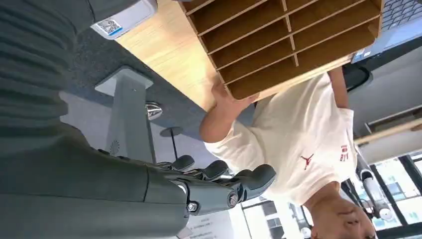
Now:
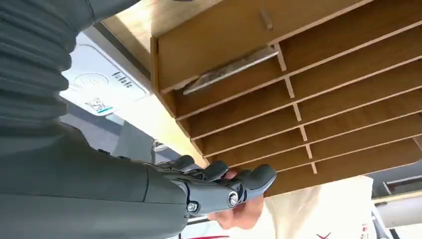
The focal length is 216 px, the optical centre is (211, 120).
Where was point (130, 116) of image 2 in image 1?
[134, 46]
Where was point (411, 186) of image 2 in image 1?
[389, 124]
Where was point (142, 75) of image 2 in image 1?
out of view
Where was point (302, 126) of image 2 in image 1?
[285, 16]
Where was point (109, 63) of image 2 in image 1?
out of view
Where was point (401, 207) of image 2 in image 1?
[380, 144]
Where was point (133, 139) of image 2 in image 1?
[127, 106]
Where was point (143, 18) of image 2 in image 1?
out of view
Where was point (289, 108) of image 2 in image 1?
[273, 4]
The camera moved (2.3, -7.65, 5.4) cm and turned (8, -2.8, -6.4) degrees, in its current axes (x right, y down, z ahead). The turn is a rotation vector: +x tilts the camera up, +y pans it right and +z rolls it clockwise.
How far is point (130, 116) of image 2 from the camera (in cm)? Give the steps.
In image 1: (134, 46)
Lens distortion: small
With the camera's turn undone = (134, 46) rotated by (-8, 2.8, 6.4) degrees = (155, 72)
Parallax in y = 72 - 116 = -44 px
Pixels from centre = 72 - 120 = -48 px
Depth = (focal length * move down - pixels from centre * move ahead) / parallax = (216 * (-7.65) - (-48) * 5.4) / (-44) = (-1652.4 - (-259.2)) / (-44) = -1393.2 / (-44) = 31.7 cm
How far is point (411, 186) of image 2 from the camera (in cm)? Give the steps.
In image 1: (389, 124)
Lens distortion: small
With the camera's turn undone = (389, 124) rotated by (-8, 2.8, 6.4) degrees = (408, 177)
Parallax in y = 177 - 186 = -9 px, too small to triangulate
Depth ~ 216.5 cm
